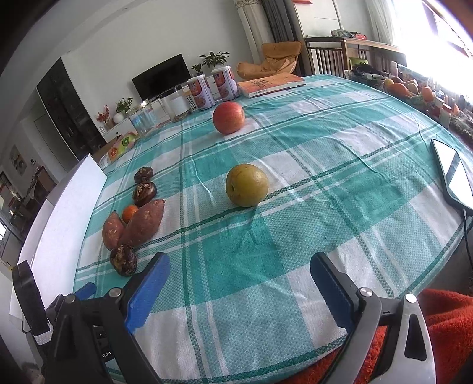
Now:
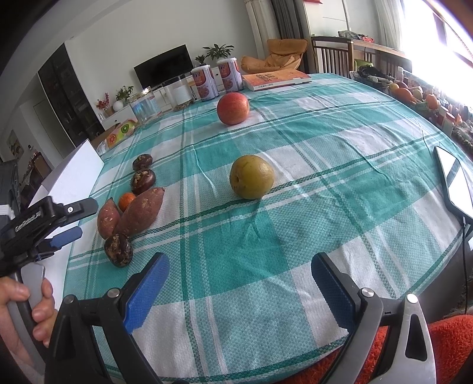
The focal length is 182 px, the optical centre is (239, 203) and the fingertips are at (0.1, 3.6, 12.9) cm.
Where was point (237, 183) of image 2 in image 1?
[233, 192]
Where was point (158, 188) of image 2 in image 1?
[159, 200]
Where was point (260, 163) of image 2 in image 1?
[254, 172]
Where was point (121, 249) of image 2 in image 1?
[126, 259]
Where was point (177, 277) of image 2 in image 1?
[179, 284]
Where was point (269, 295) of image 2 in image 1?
[266, 298]
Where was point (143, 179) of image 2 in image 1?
[144, 192]
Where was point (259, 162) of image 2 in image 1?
[252, 171]
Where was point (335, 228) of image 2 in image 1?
[330, 230]
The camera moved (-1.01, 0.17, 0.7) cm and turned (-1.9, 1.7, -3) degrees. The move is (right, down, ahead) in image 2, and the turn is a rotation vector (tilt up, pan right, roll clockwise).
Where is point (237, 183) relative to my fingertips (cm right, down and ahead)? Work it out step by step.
Match in image 1: (233, 192)
Lens distortion: small
Corrected for the turn = (233, 192) rotated by (1.9, -1.7, 3) degrees = (228, 185)
Shift in x = 228 - 237 = -9 px, too small to triangulate
Depth by eye ≈ 19.1 cm
Right of the camera = (x - centre x) * depth / focal length = (237 - 239) * 19.1 / 182 = -0.2 cm
Down from the camera = (y - centre y) * depth / focal length = (183 - 203) * 19.1 / 182 = -2.1 cm
From the fingertips = (right, down, depth) - fingertips = (-0.2, -2.1, 19.1) - (0.1, 3.6, 12.9) = (-0.3, -5.7, 6.2) cm
Is that point where the fingertips would close? no
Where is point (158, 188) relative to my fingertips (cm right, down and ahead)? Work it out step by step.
Match in image 1: (159, 200)
Lens distortion: small
Corrected for the turn = (159, 200) rotated by (1.9, -1.7, 3) degrees = (153, 189)
Shift in x = 153 - 158 = -5 px, too small to triangulate
Depth by eye ≈ 21.5 cm
Right of the camera ≈ -10.3 cm
Down from the camera ≈ -1.9 cm
From the fingertips = (right, down, depth) - fingertips = (-10.3, -1.9, 21.5) - (0.1, 3.6, 12.9) = (-10.4, -5.5, 8.6) cm
Is that point where the fingertips would close? no
